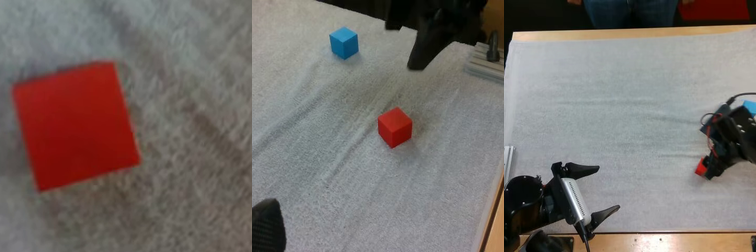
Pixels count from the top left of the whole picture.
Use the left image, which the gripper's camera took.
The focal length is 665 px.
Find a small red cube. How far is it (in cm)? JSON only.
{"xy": [76, 125], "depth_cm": 24.8}
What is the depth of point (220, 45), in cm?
28.2
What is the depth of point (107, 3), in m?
0.278
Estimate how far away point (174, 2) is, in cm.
27.9
